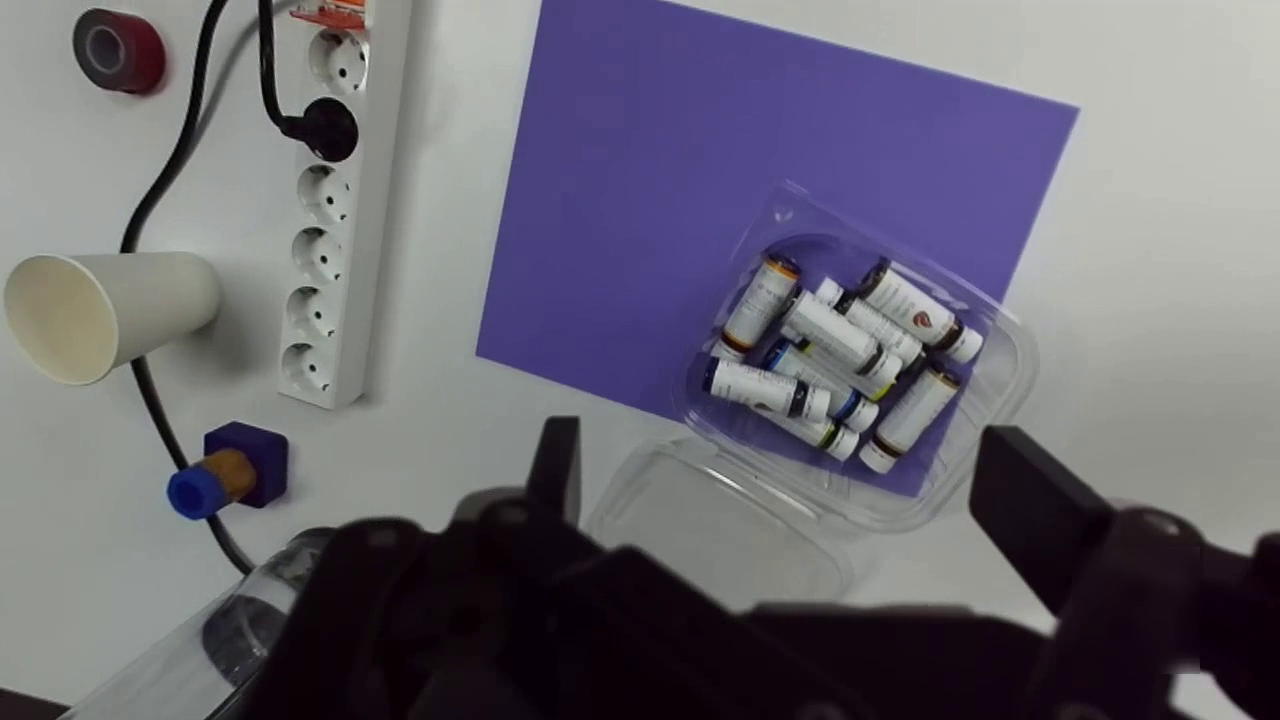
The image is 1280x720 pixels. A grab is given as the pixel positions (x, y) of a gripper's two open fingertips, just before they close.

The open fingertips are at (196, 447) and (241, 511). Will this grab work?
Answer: Yes

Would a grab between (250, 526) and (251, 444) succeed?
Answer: No

